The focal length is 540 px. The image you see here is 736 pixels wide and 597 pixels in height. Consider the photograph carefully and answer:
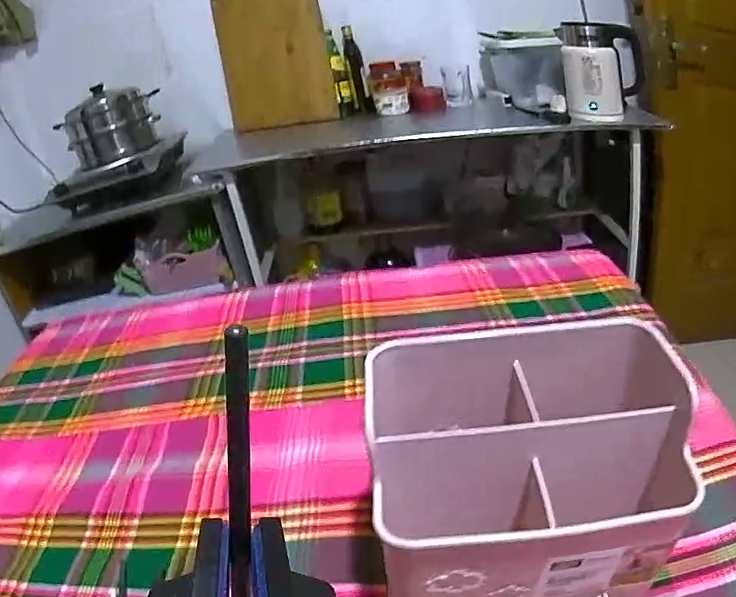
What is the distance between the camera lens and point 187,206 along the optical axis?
4.227ft

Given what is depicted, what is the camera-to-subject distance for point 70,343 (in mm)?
612

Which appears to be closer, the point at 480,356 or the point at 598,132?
the point at 480,356

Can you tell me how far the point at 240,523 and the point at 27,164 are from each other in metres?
1.801

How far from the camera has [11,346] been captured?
133.3 centimetres

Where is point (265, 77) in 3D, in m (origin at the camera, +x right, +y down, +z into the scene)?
(-0.266, -0.663, 1.489)

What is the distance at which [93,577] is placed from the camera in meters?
0.300

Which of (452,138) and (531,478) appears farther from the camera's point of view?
(452,138)

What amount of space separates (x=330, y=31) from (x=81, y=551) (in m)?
1.516

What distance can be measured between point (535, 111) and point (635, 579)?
1.288m

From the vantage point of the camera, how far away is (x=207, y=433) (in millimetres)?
424

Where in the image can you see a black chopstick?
[237,418]

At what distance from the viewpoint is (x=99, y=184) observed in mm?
1214

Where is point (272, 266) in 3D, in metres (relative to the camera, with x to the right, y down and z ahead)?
(-0.270, -0.093, 1.525)

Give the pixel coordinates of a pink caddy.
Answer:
[531, 515]

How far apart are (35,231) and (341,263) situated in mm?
930

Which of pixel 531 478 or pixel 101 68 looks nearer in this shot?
pixel 531 478

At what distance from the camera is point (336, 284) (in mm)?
631

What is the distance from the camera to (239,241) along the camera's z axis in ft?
4.263
